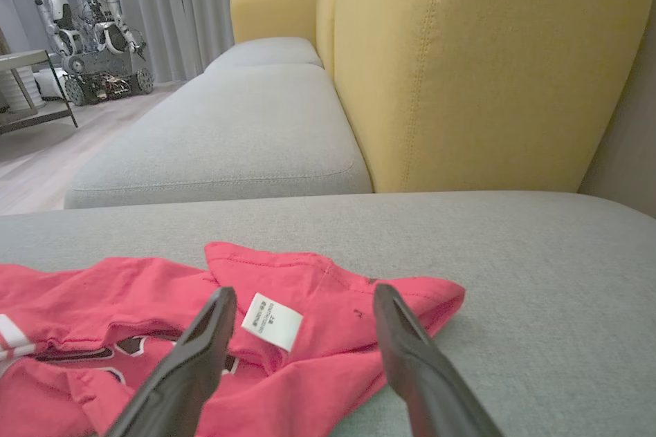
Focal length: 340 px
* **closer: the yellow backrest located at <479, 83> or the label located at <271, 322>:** The label.
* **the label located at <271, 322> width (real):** 3.1 cm.
